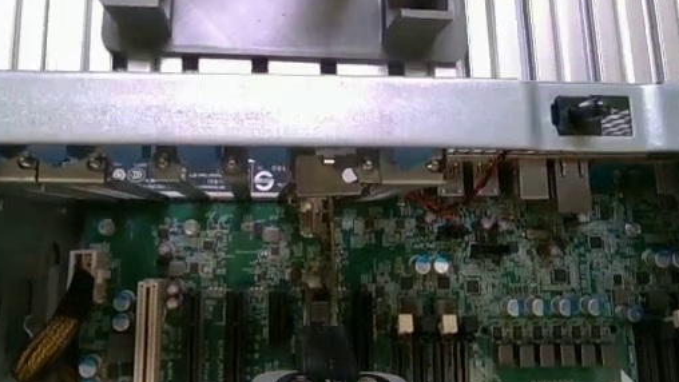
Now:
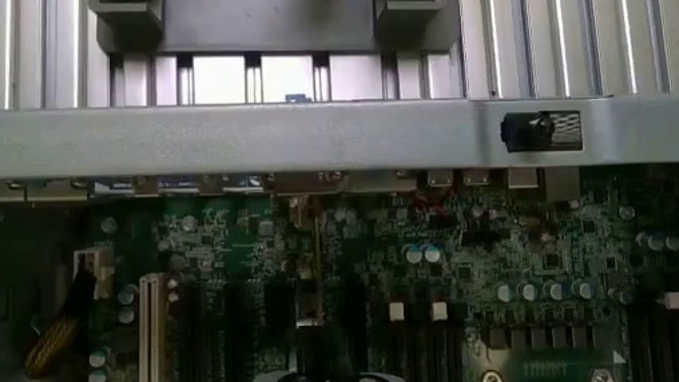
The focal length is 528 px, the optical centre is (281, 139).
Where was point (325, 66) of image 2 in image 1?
[332, 73]
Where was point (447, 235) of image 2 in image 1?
[455, 247]
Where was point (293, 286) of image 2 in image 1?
[299, 295]
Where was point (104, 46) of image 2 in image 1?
[109, 43]
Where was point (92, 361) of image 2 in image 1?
[82, 371]
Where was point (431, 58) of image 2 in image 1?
[437, 70]
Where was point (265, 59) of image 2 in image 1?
[272, 64]
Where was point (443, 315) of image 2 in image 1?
[453, 328]
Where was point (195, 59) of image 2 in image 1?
[201, 61]
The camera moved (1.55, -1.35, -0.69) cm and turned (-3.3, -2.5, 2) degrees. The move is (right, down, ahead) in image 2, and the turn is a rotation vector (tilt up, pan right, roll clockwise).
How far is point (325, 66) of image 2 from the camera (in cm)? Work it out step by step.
Match in image 1: (332, 73)
Lens distortion: small
Corrected for the turn = (332, 73) rotated by (3.3, 2.5, -2) degrees = (353, 39)
Parallax in x = 353 − 325 = 28 px
Pixels from centre = 353 − 281 = 72 px
Depth = (focal length × move right − pixels from centre × move ahead) ÷ parallax = (528 × 1.55 − 72 × (-0.69)) ÷ 28 = (818.4 − (-49.68)) ÷ 28 = 868.08 ÷ 28 = 31.0 cm
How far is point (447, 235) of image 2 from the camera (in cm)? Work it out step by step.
Match in image 1: (455, 247)
Lens distortion: small
Corrected for the turn = (455, 247) rotated by (3.3, 2.5, -2) degrees = (482, 211)
Parallax in x = 482 − 447 = 35 px
Pixels from centre = 482 − 281 = 201 px
Depth = (focal length × move right − pixels from centre × move ahead) ÷ parallax = (528 × 1.55 − 201 × (-0.69)) ÷ 35 = (818.4 − (-138.69)) ÷ 35 = 957.09 ÷ 35 = 27.3 cm
